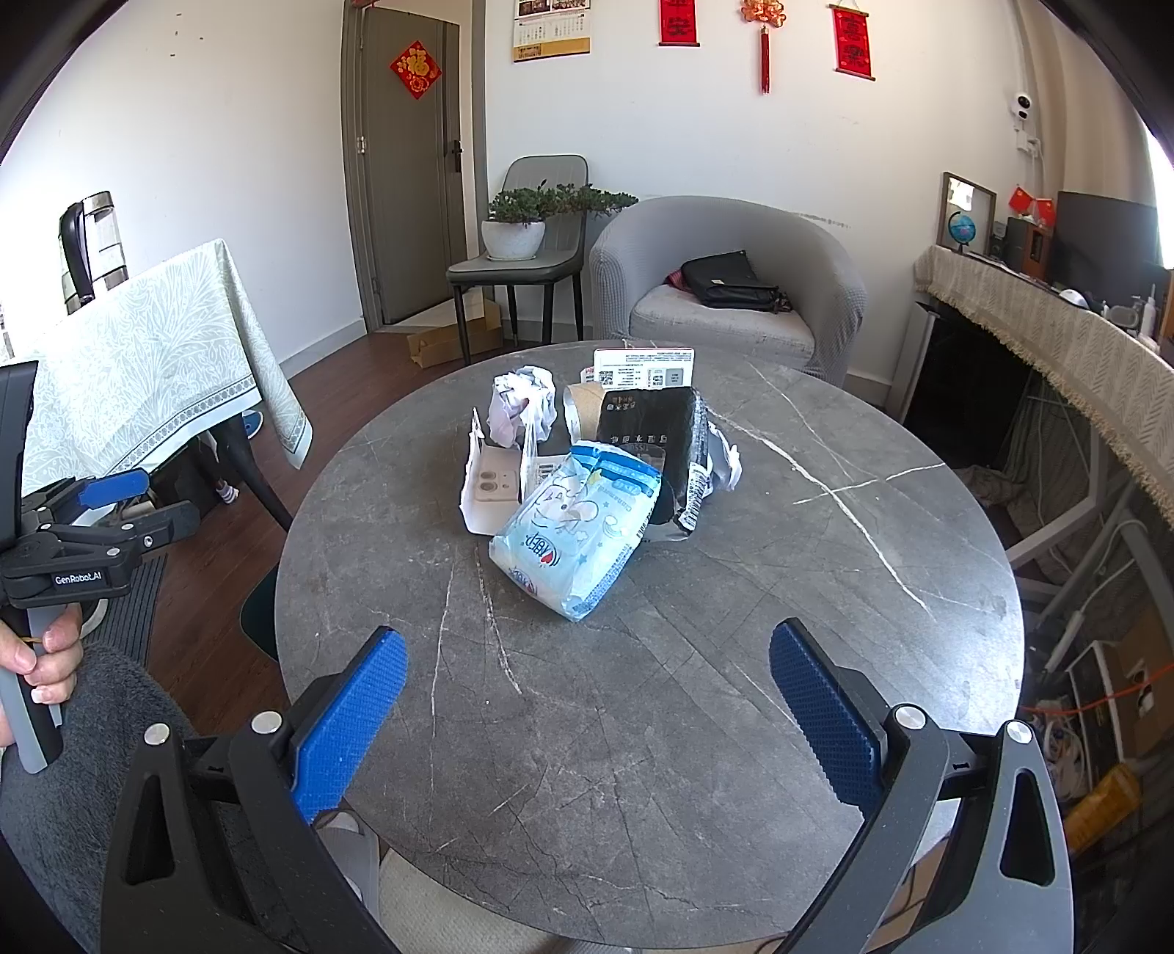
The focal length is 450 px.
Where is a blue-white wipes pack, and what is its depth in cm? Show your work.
Location: (564, 548)
Edge pixels: (528, 593), (633, 455)
Size in pixels = √((633 − 528)² + (593 − 455)²) = 173 px
Physical size ≈ 7.6 cm
Distance = focal length × physical size / size in pixels = 450 × 7.6 / 173 = 19.8 cm
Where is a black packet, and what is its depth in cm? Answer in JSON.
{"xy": [662, 428], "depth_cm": 21.3}
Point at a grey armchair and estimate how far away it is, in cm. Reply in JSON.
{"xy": [650, 240], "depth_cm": 117.6}
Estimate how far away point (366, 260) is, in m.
1.974
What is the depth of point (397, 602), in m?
0.199
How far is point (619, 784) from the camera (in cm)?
13.5
